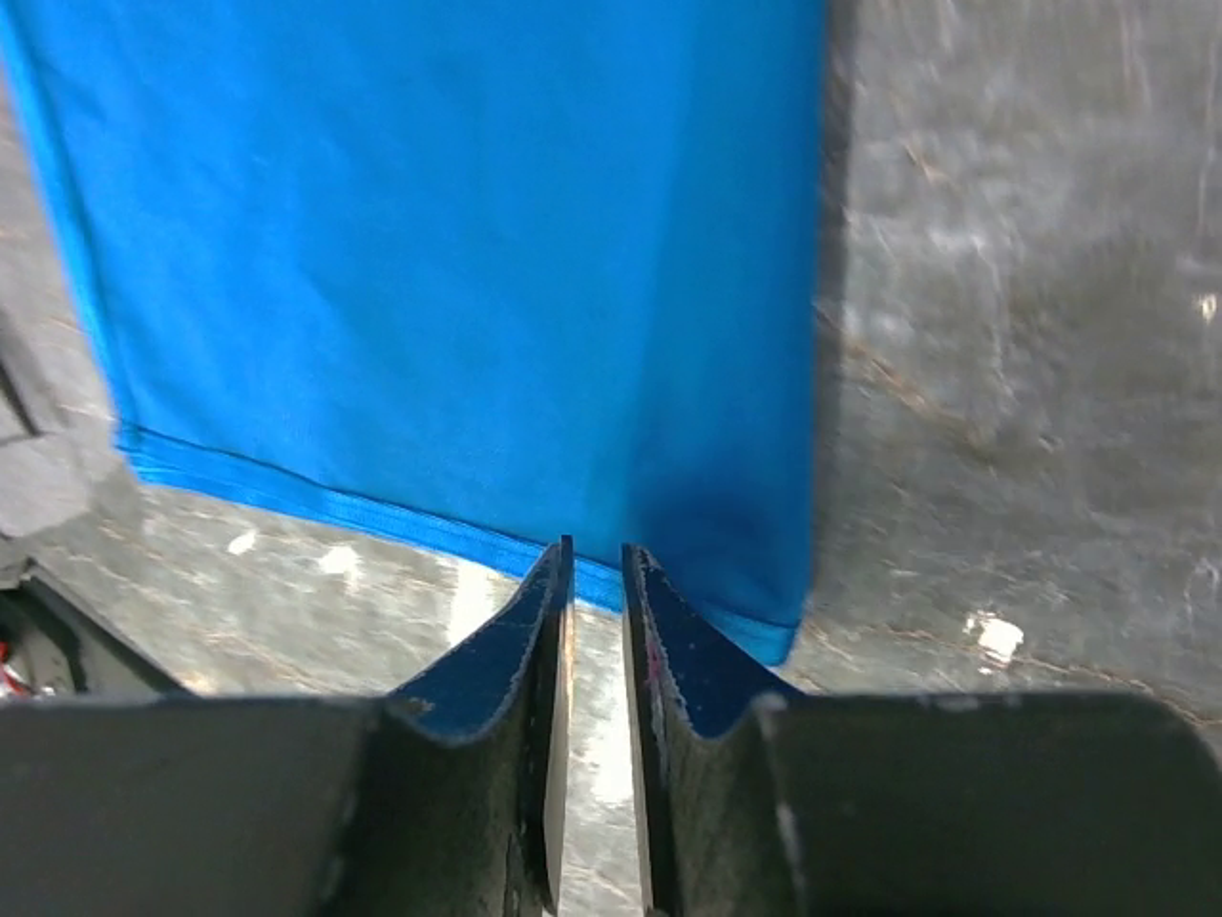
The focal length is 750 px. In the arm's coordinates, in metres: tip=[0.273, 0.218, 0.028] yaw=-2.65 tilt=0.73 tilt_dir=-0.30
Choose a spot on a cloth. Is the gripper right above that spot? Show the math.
Cloth: pixel (443, 276)
Going straight down, the gripper lands at: (636, 534)
Offset right in the picture ~ -0.048 m
Offset up in the picture ~ 0.052 m
Picture right, in the arm's axes = (cos(yaw), sin(yaw)) = (cos(-2.65), sin(-2.65)) = (-0.882, -0.472)
Picture up, in the arm's axes = (-sin(yaw), cos(yaw)) = (0.472, -0.882)
Move = offset right * picture right + offset up * picture up = -0.048 * (-0.882, -0.472) + 0.052 * (0.472, -0.882) = (0.067, -0.023) m
New position = tip + move = (0.273, 0.218) + (0.067, -0.023) = (0.340, 0.195) m
Distance to move = sqrt(0.067**2 + (-0.023)**2) = 0.071 m
Lined up (within 0.02 m)? 0.071 >= 0.02, so no
